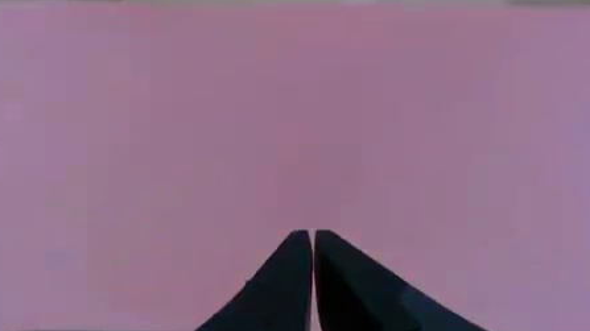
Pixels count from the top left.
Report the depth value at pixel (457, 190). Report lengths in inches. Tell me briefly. Around 5.8 inches.
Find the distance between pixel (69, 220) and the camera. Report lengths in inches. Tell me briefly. 5.5 inches, roughly.
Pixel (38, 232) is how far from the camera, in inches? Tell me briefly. 5.4 inches from the camera.
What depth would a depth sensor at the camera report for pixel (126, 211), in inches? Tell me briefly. I'd estimate 5.5 inches.
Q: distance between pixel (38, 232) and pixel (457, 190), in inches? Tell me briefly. Straight line: 5.6 inches.
